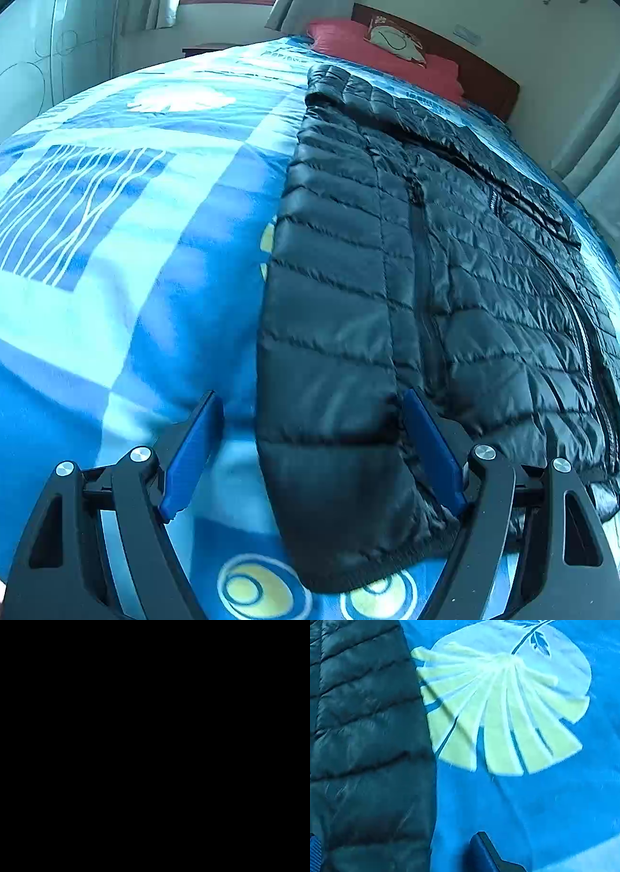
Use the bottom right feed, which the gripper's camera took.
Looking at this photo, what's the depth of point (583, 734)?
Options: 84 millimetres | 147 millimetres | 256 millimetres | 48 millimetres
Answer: 147 millimetres
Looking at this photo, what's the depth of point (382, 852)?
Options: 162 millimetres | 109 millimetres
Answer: 109 millimetres
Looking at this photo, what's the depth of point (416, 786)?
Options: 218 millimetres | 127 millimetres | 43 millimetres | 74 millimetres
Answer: 127 millimetres
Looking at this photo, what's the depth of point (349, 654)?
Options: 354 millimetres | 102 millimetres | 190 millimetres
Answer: 190 millimetres
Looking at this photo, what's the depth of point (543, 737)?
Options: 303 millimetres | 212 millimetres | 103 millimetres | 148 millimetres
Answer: 148 millimetres
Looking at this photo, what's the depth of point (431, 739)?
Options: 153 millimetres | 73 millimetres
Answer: 153 millimetres
